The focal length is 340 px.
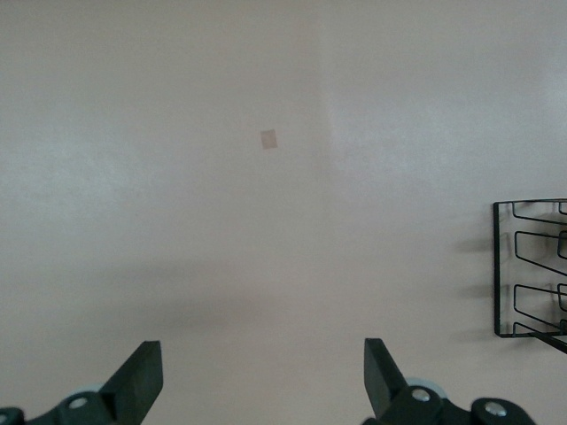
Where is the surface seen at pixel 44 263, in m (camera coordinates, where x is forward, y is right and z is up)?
(0.571, -0.405, -0.079)

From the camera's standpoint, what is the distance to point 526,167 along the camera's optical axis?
559 millimetres

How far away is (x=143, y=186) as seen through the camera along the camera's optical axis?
1.846 ft

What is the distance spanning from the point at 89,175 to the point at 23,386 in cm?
37.9

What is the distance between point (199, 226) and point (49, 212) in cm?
25.3

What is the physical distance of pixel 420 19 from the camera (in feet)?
1.79

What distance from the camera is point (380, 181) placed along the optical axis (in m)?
0.56

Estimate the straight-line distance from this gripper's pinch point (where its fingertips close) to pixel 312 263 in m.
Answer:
0.41

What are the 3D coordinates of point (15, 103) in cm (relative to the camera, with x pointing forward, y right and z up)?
(55.6, -44.2, 18.5)

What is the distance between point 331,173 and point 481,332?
0.37 metres

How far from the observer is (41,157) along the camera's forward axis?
0.56 m

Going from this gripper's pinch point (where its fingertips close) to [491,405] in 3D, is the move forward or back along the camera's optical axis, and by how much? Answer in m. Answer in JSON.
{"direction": "back", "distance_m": 0.068}

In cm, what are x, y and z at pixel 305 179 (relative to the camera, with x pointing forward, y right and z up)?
(56.1, 3.1, 6.0)

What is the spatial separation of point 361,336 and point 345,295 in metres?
0.08

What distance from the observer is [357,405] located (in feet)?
1.91

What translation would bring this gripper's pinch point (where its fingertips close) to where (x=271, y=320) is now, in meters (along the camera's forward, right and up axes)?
(0.411, -0.014, -0.113)

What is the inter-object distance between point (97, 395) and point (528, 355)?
688 millimetres

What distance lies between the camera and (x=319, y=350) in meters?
0.58

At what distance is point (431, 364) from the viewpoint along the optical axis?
57.8cm

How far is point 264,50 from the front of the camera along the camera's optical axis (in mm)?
549

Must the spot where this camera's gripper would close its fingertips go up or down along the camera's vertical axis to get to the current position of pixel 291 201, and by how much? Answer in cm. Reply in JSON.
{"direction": "up", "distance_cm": 8.7}

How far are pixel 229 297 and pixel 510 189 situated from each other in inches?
19.60
